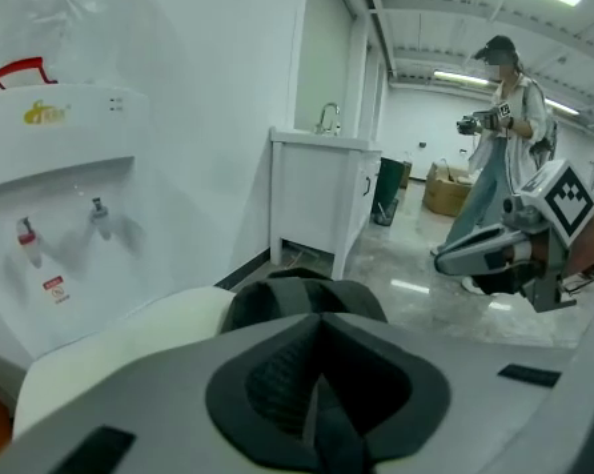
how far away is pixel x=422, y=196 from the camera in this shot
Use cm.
approximately 331.7cm
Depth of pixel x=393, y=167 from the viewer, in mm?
approximately 1750mm
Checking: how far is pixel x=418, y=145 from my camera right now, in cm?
approximately 425.9cm
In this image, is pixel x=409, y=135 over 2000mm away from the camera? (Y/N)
Y
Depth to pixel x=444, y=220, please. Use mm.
approximately 2218mm
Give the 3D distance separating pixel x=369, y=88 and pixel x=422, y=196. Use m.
approximately 2.229m
